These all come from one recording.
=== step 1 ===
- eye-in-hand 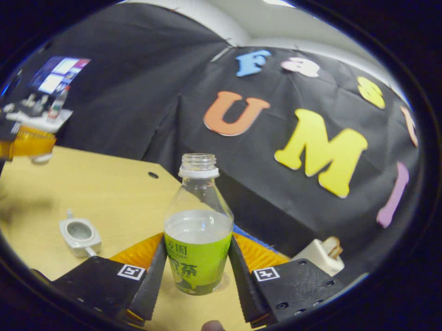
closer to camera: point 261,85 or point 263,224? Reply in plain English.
Point 263,224 is closer to the camera.

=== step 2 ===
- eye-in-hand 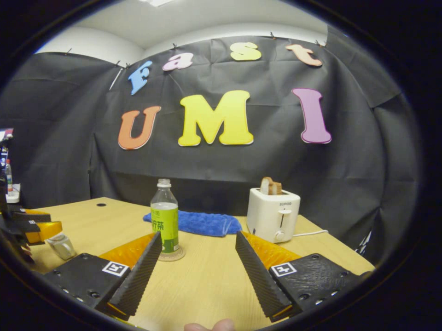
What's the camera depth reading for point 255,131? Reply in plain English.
Close to 0.601 m.

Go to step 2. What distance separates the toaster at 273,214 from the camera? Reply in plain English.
Somewhere near 0.348 m.

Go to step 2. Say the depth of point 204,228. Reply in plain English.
Roughly 0.446 m.

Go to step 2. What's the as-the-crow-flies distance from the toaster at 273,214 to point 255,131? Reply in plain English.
About 0.393 m.

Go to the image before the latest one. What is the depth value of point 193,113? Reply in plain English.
0.842 m, roughly.

